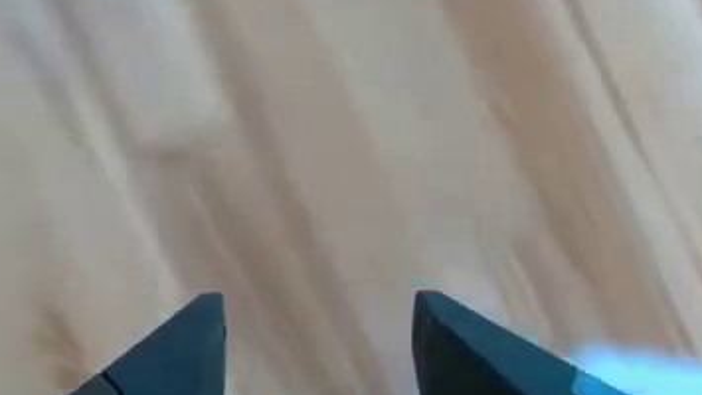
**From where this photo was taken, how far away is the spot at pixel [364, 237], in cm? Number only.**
24.2

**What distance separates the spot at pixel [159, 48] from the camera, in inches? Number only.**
9.1

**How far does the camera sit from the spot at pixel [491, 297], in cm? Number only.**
25.0

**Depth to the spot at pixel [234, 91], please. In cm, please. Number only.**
23.5

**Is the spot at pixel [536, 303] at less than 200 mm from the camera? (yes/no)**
no

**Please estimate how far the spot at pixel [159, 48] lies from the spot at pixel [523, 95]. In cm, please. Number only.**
13.8

